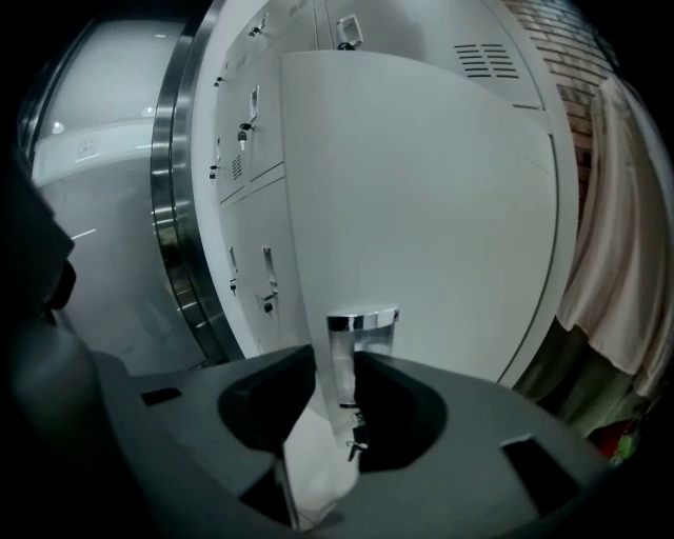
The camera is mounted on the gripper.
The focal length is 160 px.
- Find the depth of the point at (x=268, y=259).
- Somewhere near 392 mm.
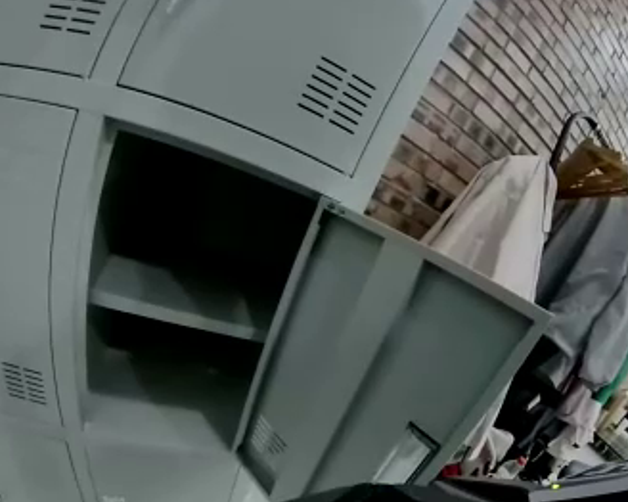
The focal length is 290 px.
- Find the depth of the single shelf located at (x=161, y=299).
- Somewhere near 394 mm.
